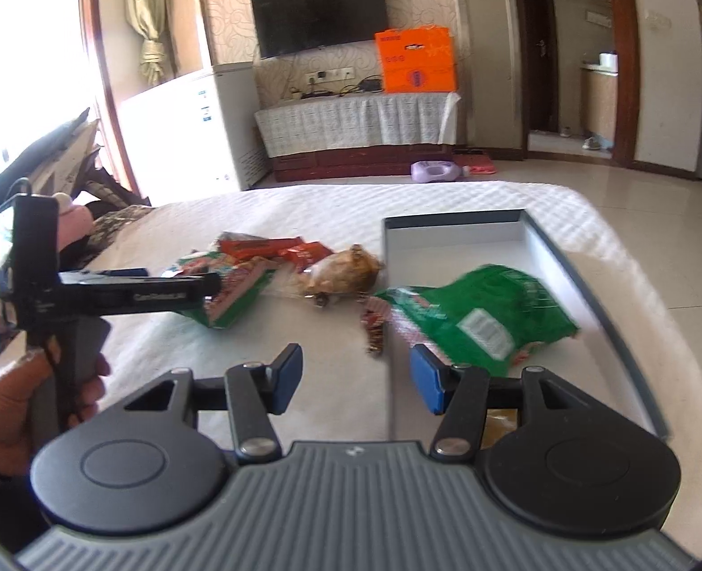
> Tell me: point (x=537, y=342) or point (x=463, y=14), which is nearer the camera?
point (x=537, y=342)
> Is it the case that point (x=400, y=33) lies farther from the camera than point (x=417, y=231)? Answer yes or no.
Yes.
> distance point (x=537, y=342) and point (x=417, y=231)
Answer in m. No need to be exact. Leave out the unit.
0.20
